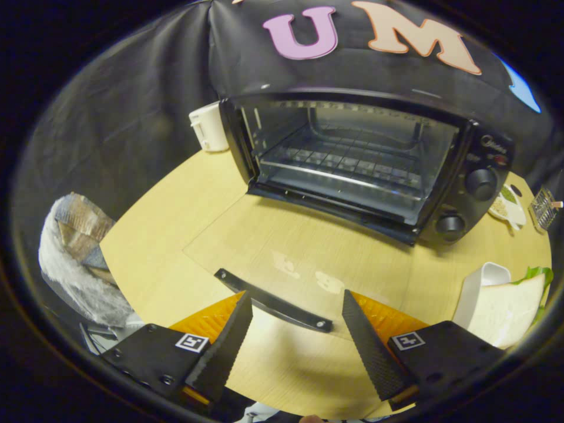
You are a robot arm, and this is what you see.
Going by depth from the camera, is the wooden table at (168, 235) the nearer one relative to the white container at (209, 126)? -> Yes.
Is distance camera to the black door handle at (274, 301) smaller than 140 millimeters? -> No.
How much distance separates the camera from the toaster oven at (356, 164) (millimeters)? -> Its depth is about 270 millimeters.
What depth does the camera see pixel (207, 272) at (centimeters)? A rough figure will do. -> It's roughly 25 centimeters from the lens.
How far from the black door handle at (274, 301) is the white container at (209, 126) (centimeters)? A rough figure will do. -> 50 centimeters or so.
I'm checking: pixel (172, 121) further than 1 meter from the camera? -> No.
